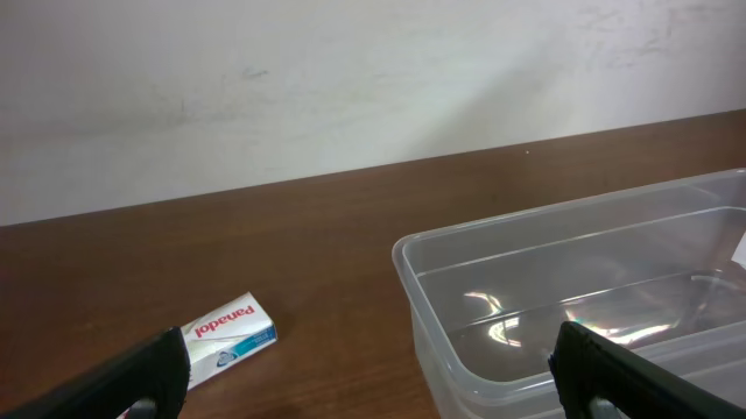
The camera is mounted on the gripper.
Query: Please estimate the fingertips' distance from the container at pixel (612, 261).
a: 306 millimetres b: 515 millimetres
Result: a
